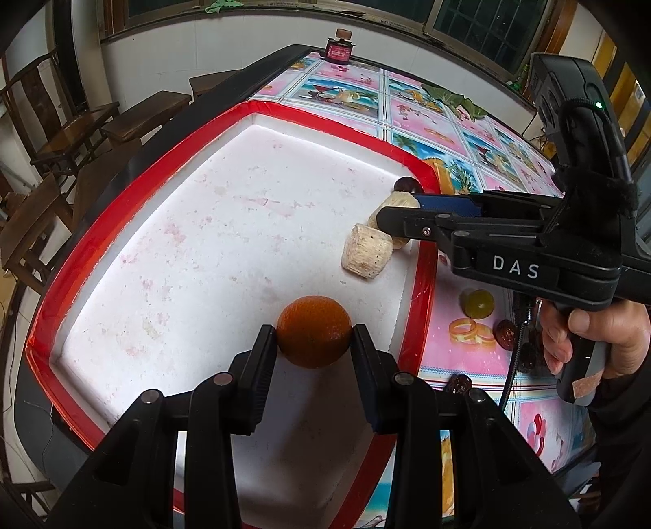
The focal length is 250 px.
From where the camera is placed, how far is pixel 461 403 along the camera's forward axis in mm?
65

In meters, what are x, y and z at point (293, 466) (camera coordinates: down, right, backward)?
(0.105, -0.010, -0.100)

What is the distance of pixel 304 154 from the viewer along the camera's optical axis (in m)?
0.220

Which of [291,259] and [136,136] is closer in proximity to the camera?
[291,259]

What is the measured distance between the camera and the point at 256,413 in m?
0.070

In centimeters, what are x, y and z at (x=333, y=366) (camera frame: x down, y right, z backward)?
(5.6, 1.1, -13.2)

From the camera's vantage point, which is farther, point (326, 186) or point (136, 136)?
point (136, 136)

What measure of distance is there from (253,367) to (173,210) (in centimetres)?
14.0

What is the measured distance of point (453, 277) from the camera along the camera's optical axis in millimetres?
184

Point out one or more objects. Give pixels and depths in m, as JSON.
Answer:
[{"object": "red-rimmed tray", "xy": [425, 261], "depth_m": 0.160}]

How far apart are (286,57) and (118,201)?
1.678ft

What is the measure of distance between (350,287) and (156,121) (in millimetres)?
1048

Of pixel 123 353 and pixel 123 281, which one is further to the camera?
pixel 123 281

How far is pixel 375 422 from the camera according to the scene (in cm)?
6.7

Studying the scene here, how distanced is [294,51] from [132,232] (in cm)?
59.7

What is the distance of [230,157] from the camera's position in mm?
204

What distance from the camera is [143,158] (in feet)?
0.639

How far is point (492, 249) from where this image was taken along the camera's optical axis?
7.7cm
